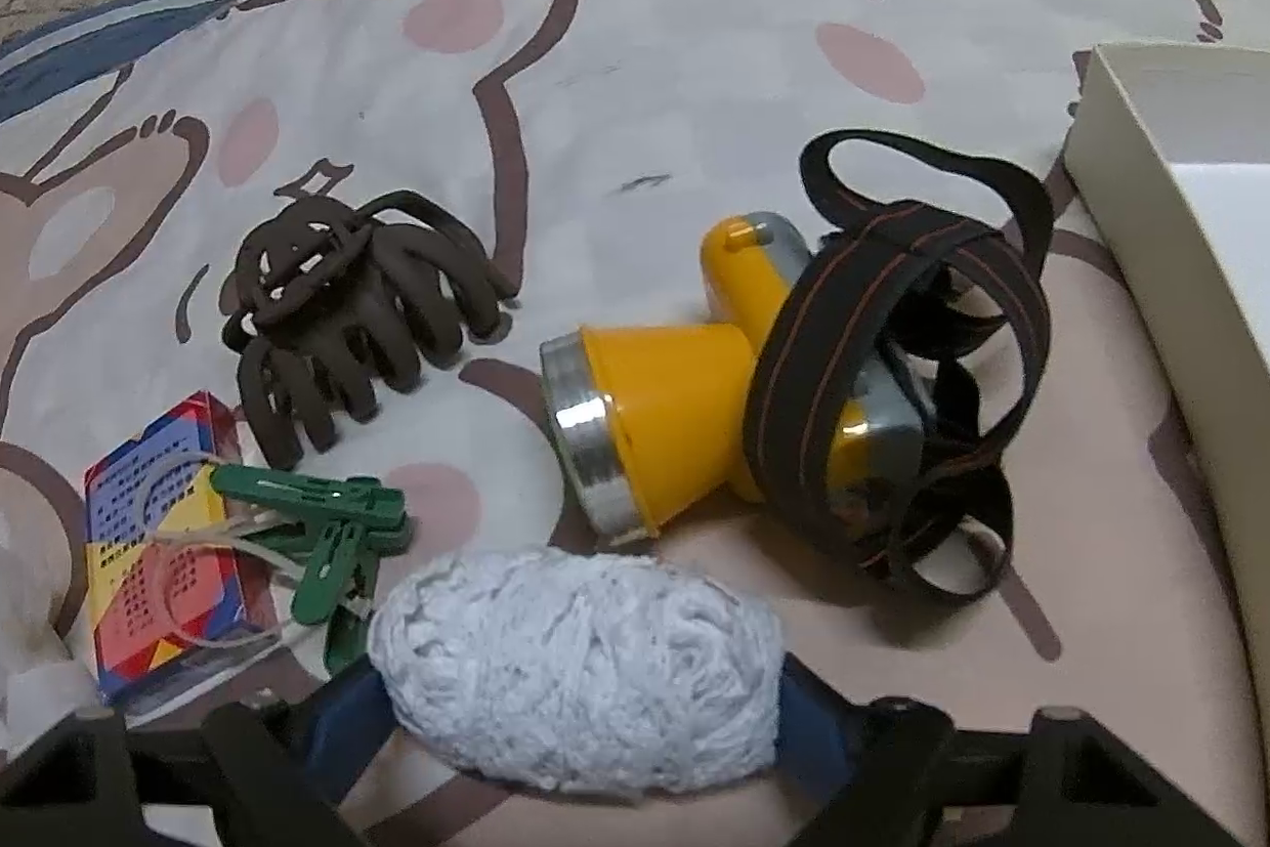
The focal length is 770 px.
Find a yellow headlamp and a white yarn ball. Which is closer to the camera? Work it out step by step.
Yellow headlamp: pixel (670, 412), depth ≈ 14.9 cm
White yarn ball: pixel (578, 670), depth ≈ 11.2 cm
Depths: 11.2 < 14.9
Answer: white yarn ball
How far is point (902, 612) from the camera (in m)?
0.158
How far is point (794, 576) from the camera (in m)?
0.168
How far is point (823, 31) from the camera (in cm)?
23.5
